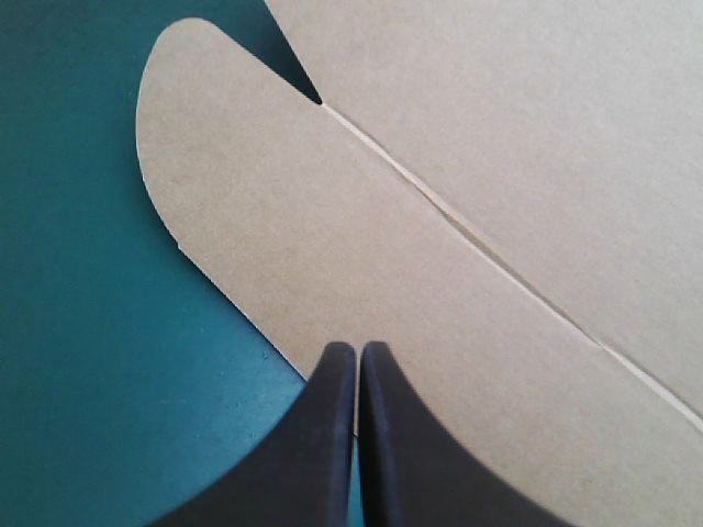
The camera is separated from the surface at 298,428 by 3.3 inches.
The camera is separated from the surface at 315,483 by 2.7 inches.
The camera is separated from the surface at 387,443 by 3.1 inches.
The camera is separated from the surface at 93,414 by 9.3 inches.
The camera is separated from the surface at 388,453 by 3.0 inches.
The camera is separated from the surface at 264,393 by 9.4 inches.
